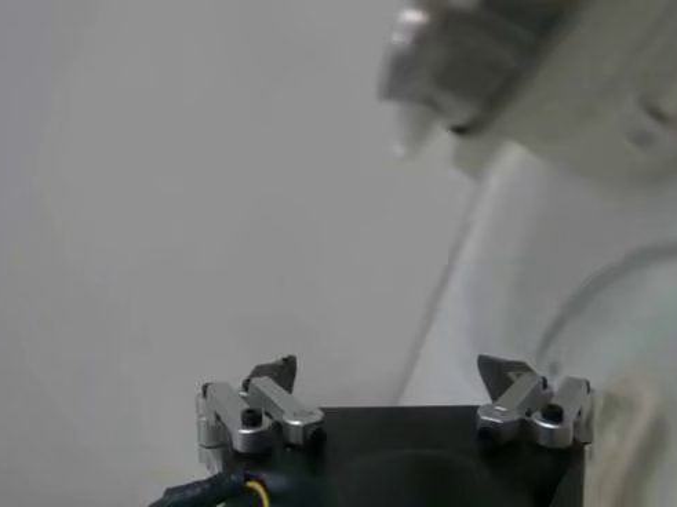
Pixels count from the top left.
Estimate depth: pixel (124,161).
Approximately 26.3 inches.
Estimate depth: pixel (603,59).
Approximately 10.0 inches.
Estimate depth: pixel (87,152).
Approximately 26.2 inches.
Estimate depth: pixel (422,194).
Approximately 27.3 inches.
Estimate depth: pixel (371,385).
Approximately 29.4 inches.
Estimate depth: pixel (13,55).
Approximately 25.1 inches.
